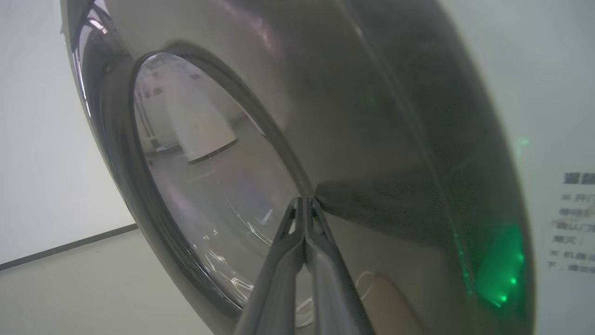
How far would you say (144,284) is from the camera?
36.01 inches

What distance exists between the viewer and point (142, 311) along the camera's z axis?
797mm
